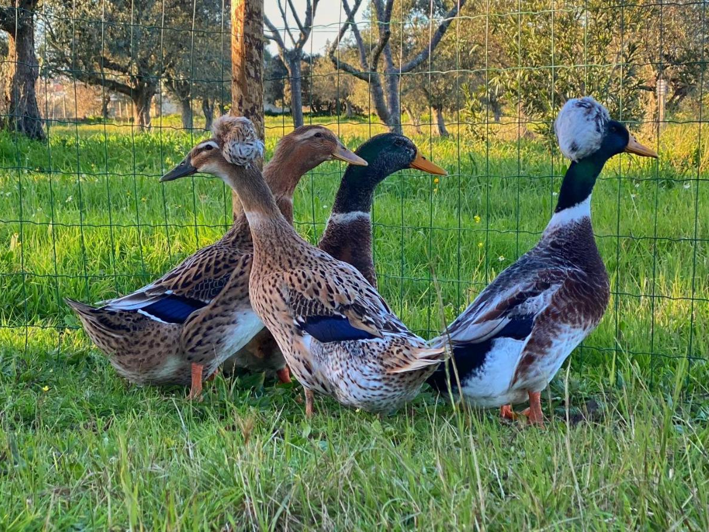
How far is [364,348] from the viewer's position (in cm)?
329

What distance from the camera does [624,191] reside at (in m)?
7.39

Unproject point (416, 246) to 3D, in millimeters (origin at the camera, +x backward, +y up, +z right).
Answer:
(-6176, 152, 489)

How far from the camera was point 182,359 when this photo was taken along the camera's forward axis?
12.9 feet

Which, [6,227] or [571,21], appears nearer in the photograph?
[6,227]

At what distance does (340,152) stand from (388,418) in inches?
60.3

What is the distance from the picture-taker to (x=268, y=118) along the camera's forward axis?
2418cm

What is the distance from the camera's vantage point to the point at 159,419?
11.7 feet

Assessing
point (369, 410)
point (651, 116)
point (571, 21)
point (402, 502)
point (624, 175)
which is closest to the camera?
point (402, 502)

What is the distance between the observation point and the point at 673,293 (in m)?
4.98

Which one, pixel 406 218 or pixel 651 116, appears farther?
pixel 651 116

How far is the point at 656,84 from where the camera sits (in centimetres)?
853

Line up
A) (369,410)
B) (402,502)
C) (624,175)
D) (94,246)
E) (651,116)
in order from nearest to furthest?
(402,502)
(369,410)
(94,246)
(624,175)
(651,116)

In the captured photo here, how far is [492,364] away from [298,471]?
1.26 meters

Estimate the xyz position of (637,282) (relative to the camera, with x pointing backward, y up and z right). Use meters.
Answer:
(-5.34, -0.12, 1.93)

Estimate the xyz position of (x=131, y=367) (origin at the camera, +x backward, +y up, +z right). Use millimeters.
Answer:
(-3960, -513, -1131)

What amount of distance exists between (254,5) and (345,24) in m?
0.79

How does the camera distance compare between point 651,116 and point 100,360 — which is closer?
point 100,360

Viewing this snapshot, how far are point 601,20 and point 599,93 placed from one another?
82.2 inches

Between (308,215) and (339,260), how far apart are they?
312 cm

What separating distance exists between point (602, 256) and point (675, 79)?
7443 millimetres

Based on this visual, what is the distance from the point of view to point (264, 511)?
2324mm

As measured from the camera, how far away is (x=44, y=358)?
452 centimetres
